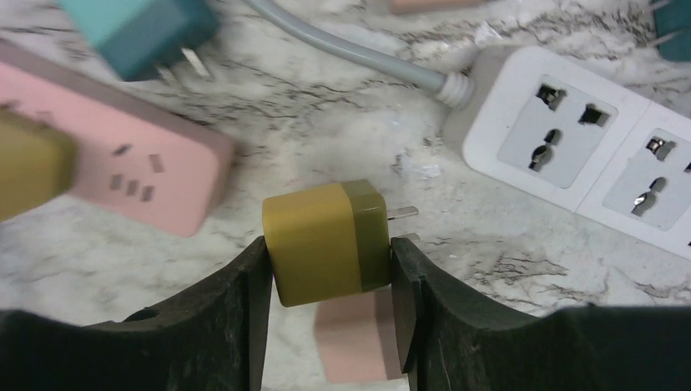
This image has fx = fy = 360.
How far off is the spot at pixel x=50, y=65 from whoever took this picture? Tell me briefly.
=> From the lens, the spot at pixel x=50, y=65 is about 15.0 centimetres away.
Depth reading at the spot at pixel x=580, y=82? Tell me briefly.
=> The spot at pixel x=580, y=82 is at a depth of 12.7 centimetres.
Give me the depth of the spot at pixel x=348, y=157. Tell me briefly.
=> The z-distance from the camera to the spot at pixel x=348, y=157 is 17.0 centimetres.
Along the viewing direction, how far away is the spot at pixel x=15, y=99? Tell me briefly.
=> The z-distance from the camera to the spot at pixel x=15, y=99 is 13.6 centimetres.
